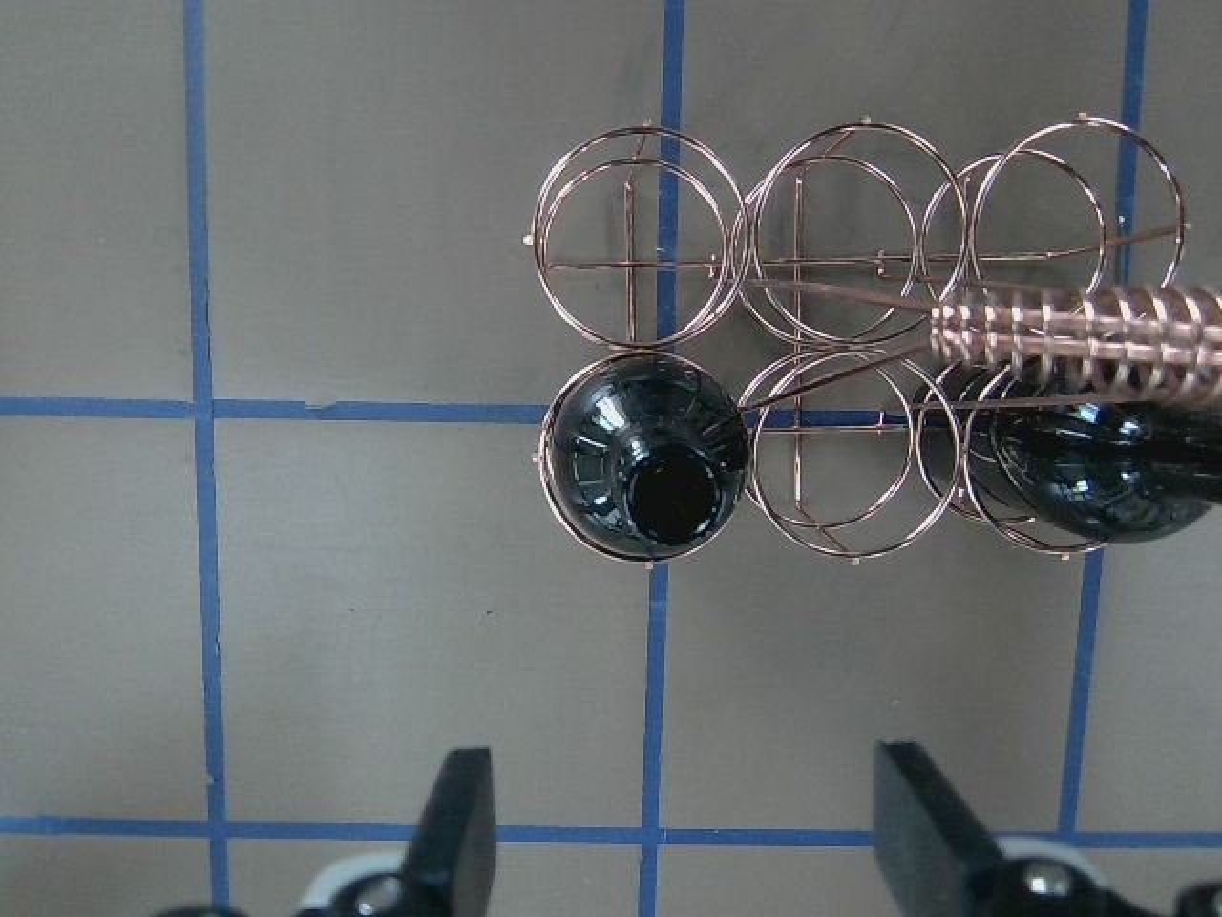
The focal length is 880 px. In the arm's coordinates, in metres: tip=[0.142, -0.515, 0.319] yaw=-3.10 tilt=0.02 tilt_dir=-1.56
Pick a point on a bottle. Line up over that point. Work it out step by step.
Bottle: pixel (634, 495)
Where the gripper would land: (638, 523)
Gap right in the image ≈ -0.007 m
Gap up in the image ≈ 0.046 m
Image right, in the arm's axes = (cos(yaw), sin(yaw)) = (cos(-3.10), sin(-3.10)) = (-0.999, -0.042)
Image up, in the arm's axes = (-sin(yaw), cos(yaw)) = (0.042, -0.999)
Move = gap right × image right + gap up × image up = -0.007 × (-0.999, -0.042) + 0.046 × (0.042, -0.999) = (0.009, -0.046) m
Target = tip + move = (0.142, -0.515) + (0.009, -0.046) = (0.151, -0.561) m
Length of the move = √(0.009² + (-0.046)²) = 0.047 m
Lined up to begin with (within 0.02 m)? 0.047 ≥ 0.02, so no
